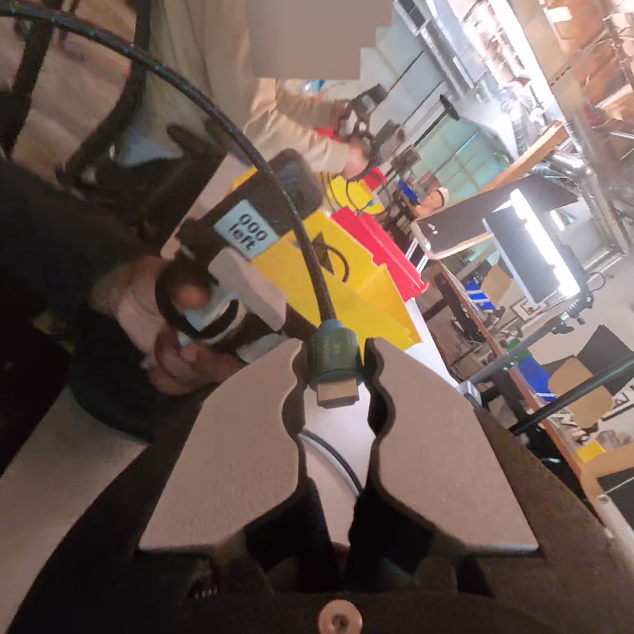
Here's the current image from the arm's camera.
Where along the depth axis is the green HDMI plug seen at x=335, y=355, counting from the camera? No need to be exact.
0.13 metres.
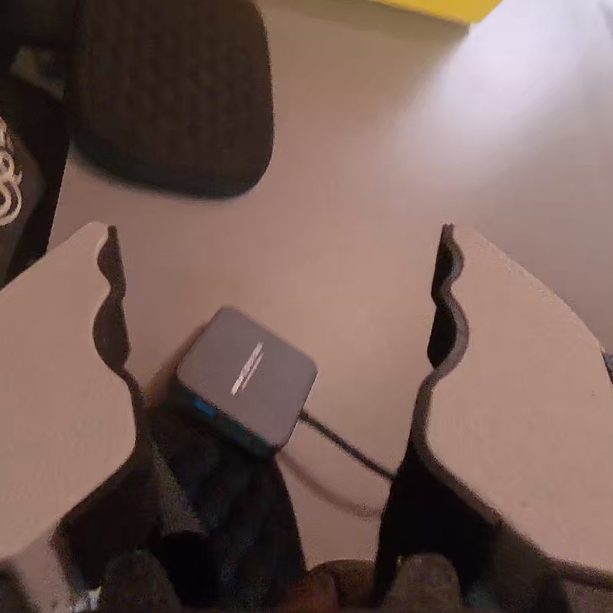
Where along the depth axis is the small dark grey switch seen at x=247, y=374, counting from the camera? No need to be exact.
0.27 metres.
